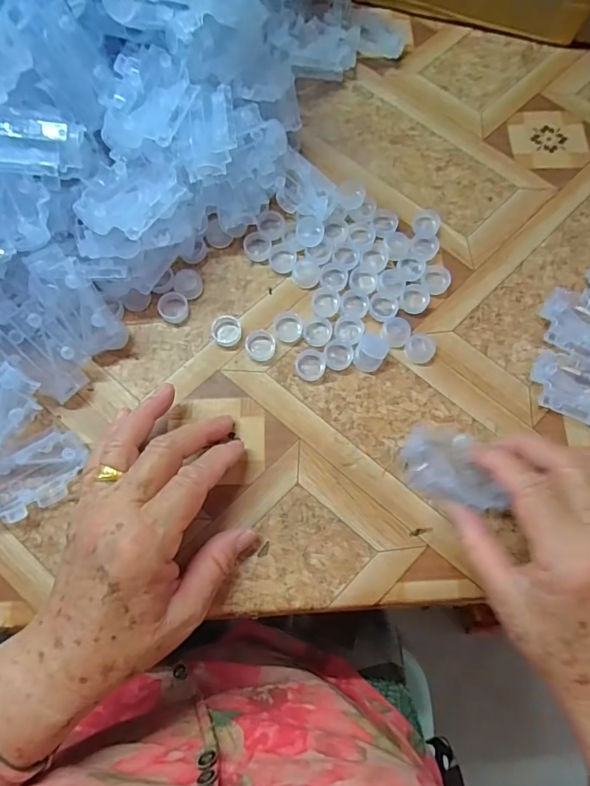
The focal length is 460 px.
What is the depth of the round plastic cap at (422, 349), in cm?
32.1
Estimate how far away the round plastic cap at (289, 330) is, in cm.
32.5
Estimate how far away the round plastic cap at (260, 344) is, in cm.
32.0
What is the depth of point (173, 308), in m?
0.323
